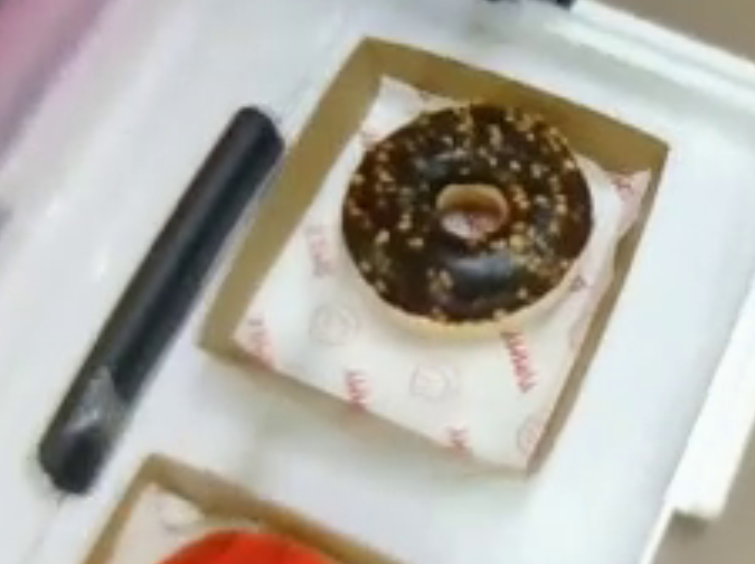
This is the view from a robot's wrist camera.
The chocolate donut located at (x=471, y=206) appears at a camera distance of 17.9 in.
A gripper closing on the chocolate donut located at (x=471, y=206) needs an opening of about 3.6 in.
